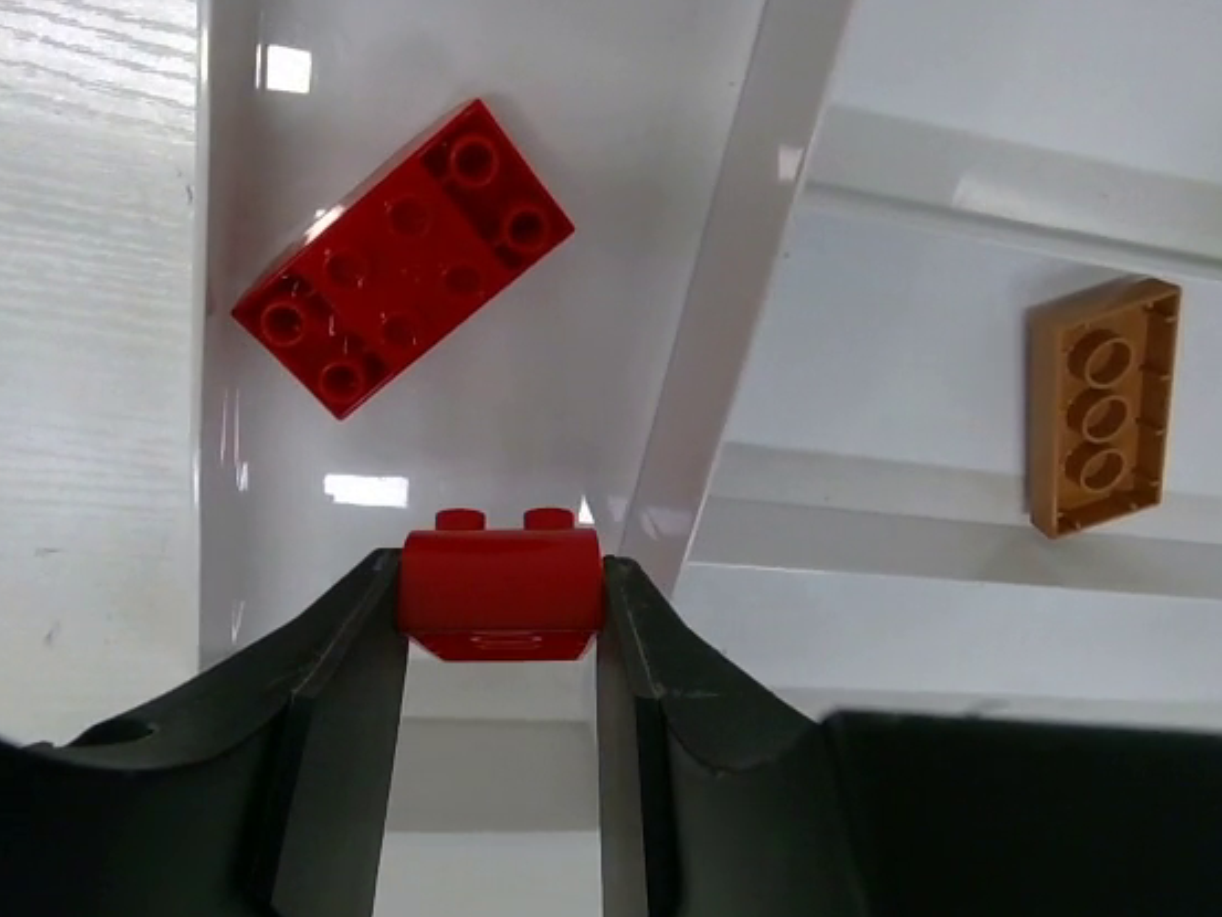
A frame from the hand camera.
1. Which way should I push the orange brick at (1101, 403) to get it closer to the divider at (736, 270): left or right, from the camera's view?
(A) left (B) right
A
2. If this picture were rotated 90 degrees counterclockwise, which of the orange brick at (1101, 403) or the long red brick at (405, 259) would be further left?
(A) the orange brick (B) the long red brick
B
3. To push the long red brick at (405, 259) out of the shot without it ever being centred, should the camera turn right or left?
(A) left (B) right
B
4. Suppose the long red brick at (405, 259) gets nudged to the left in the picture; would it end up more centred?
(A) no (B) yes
A
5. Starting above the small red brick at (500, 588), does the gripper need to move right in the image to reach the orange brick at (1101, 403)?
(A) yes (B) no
A
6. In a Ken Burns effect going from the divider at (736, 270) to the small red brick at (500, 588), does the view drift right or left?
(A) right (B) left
B
